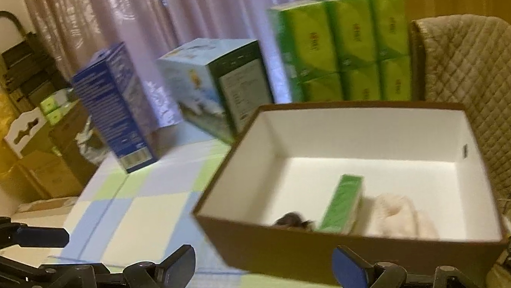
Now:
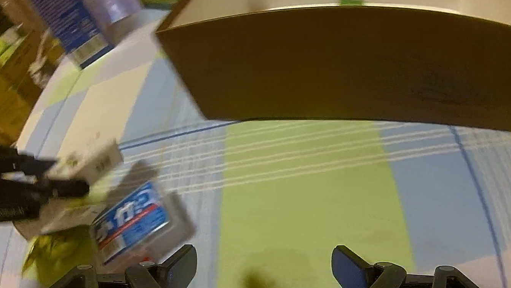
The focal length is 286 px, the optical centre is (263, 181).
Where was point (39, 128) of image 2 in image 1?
[86, 219]
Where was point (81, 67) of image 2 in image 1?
[127, 171]
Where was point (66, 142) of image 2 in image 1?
[112, 245]
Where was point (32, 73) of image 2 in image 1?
[79, 142]
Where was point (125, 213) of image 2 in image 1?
out of view
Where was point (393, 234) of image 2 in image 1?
out of view
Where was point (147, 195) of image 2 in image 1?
out of view
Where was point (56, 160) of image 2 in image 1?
hidden
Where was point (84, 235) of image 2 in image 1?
out of view
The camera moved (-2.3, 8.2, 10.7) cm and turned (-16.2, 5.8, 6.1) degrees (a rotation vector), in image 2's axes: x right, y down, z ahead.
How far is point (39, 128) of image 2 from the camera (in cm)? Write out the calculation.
Same point in image 1: (86, 219)
Lens distortion: too large to triangulate
Estimated depth ≈ 42.6 cm
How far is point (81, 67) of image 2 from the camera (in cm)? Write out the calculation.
Same point in image 1: (127, 171)
Lens distortion: too large to triangulate
Estimated depth ≈ 48.2 cm
